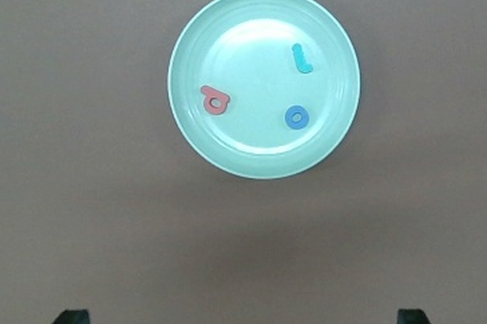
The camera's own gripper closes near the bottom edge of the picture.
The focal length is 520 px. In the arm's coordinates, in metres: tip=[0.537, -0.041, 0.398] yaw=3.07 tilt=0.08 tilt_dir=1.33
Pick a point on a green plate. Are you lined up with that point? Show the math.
Green plate: pixel (264, 78)
Going straight down, the gripper lands at: (273, 121)
Gap right in the picture: about -0.009 m
Gap up in the picture: about 0.046 m
Picture right, in the arm's axes = (cos(yaw), sin(yaw)) = (cos(3.07), sin(3.07)) = (-0.997, 0.072)
Picture up, in the arm's axes = (-sin(yaw), cos(yaw)) = (-0.072, -0.997)
Move = gap right * picture right + gap up * picture up = -0.009 * (-0.997, 0.072) + 0.046 * (-0.072, -0.997) = (0.006, -0.047) m
New position = tip + move = (0.537, -0.041) + (0.006, -0.047) = (0.543, -0.088) m
Length of the move = sqrt(0.006^2 + (-0.047)^2) = 0.047 m
Lined up (within 0.02 m)? 0.047 >= 0.02, so no
